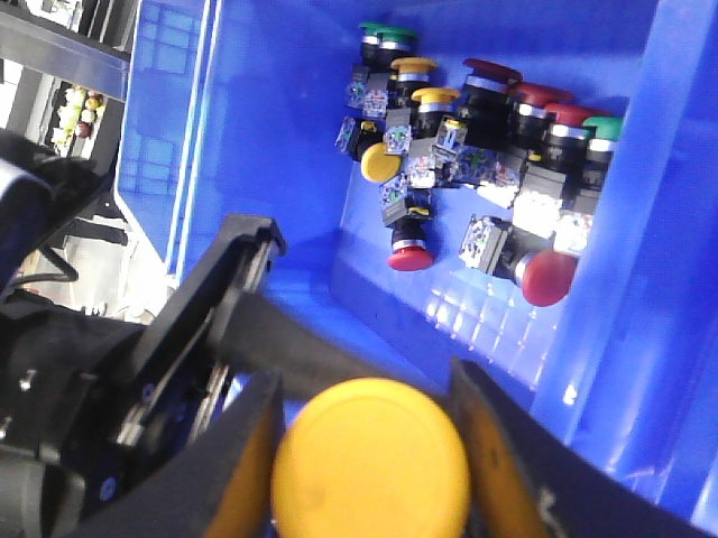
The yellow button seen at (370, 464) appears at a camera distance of one hundred millimetres.
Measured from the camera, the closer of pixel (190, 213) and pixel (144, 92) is pixel (190, 213).
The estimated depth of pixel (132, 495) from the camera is seventy-two millimetres.
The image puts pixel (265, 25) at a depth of five hundred one millimetres.
